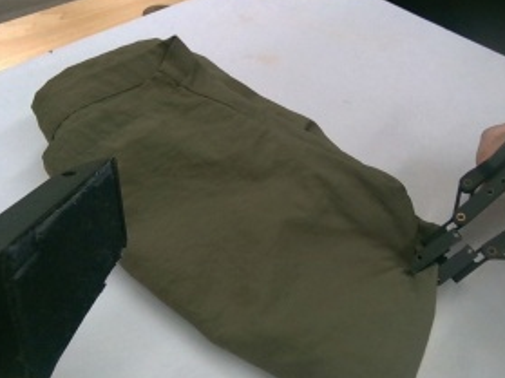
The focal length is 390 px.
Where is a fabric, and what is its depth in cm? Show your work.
Pixel: (276, 228)
Endpoints: (49, 83), (424, 344)
Span in the image = sqrt((424 - 49)^2 + (344 - 83)^2) = 457 px
Physical span ≈ 27.8 cm
Depth = focal length * physical span / span in the image = 390 * 27.8 / 457 = 23.7 cm
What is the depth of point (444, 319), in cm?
25.1
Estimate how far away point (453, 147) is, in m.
0.363
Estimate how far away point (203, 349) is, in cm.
21.6
